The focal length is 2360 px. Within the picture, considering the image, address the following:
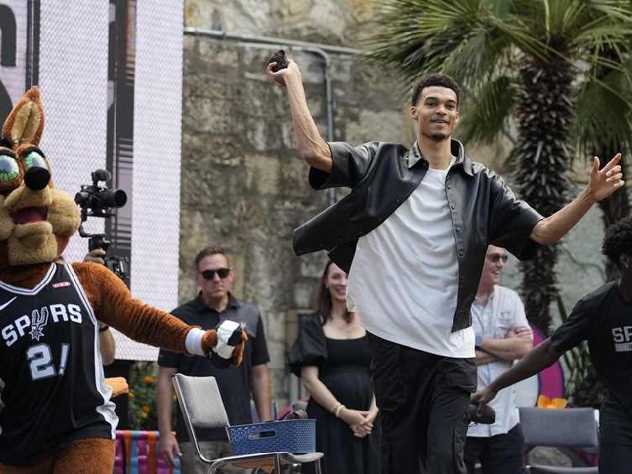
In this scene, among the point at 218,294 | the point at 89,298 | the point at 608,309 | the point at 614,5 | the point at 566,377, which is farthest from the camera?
the point at 566,377

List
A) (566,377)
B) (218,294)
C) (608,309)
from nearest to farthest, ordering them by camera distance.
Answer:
(608,309) → (218,294) → (566,377)

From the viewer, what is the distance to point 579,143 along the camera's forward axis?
19557mm

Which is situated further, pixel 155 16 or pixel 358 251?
pixel 155 16

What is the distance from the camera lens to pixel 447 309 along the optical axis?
9.26 meters

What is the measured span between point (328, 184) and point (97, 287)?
1.02 m

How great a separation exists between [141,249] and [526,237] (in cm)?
730

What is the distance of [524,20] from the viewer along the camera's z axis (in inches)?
723

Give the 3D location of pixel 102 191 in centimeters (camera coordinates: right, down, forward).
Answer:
(-105, -22, 1165)

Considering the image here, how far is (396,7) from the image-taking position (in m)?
19.2

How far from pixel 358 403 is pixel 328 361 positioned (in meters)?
0.36

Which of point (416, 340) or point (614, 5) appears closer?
point (416, 340)

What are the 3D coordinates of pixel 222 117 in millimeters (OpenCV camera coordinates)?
(-834, -1067, 21182)

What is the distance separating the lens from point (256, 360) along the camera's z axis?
1487 centimetres

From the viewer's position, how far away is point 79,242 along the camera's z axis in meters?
16.1

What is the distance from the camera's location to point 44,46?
1639 centimetres

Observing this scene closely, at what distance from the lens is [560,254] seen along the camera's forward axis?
2310 centimetres

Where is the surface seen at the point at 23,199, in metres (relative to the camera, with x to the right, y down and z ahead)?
(-1.06, -0.14, 8.59)

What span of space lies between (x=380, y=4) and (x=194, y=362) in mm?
6399

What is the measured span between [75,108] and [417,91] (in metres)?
6.97

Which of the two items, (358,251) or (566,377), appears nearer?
(358,251)

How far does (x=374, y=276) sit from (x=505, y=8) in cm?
869

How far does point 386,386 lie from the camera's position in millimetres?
9279
